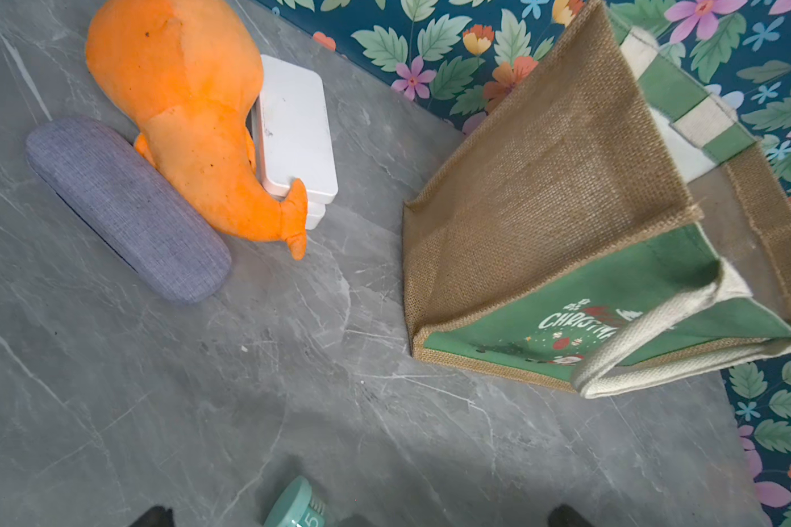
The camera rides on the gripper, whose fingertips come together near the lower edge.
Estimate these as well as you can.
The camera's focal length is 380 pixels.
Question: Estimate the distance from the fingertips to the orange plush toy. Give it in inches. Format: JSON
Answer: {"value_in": 12.4}

